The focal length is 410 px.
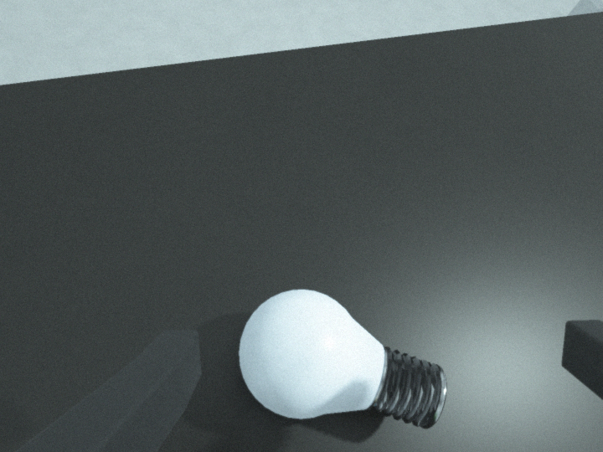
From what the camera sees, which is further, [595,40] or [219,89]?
[595,40]

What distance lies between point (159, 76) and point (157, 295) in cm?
13.9

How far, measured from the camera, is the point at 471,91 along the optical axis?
293mm

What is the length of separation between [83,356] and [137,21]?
138.8 cm

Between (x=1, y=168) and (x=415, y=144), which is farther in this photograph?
(x=415, y=144)

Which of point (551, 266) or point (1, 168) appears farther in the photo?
point (551, 266)

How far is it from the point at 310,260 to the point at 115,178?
109 mm

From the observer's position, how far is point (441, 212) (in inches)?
9.37

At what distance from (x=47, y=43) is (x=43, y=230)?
4.211 feet

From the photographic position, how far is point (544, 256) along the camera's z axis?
9.31 inches

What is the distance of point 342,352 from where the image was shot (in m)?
0.144

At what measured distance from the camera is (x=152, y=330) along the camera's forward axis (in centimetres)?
18.0

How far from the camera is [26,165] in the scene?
205mm

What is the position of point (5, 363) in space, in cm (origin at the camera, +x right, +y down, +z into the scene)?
(-11.9, 5.5, 16.4)

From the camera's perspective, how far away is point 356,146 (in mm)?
250

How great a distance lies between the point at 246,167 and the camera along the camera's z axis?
228 millimetres

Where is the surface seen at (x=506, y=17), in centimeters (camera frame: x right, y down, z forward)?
(84.2, -85.6, 167.3)
